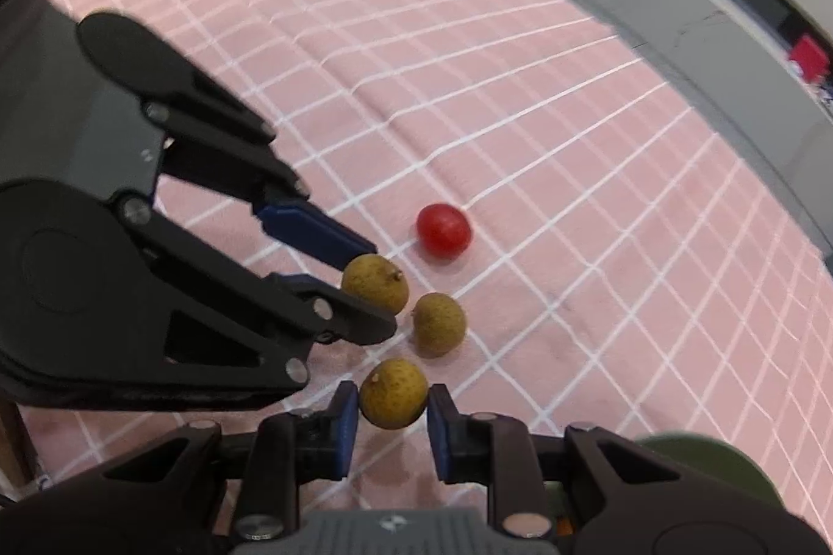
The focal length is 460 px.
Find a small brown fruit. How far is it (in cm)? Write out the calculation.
Position in the image: (395, 388)
Opposite edges: (371, 423), (418, 367)
Apparent size = √((418 − 371)² + (423 − 367)²) = 73 px
Real size ≈ 2.5 cm
Depth = focal length × real size ÷ apparent size = 460 × 2.5 ÷ 73 = 15.8 cm
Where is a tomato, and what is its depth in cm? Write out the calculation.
Position in the image: (443, 226)
Opposite edges: (431, 204), (457, 256)
Apparent size = √((457 − 431)² + (256 − 204)²) = 58 px
Real size ≈ 3.0 cm
Depth = focal length × real size ÷ apparent size = 460 × 3.0 ÷ 58 = 23.8 cm
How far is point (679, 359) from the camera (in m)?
0.25
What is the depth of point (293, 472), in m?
0.08
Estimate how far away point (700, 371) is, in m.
0.25
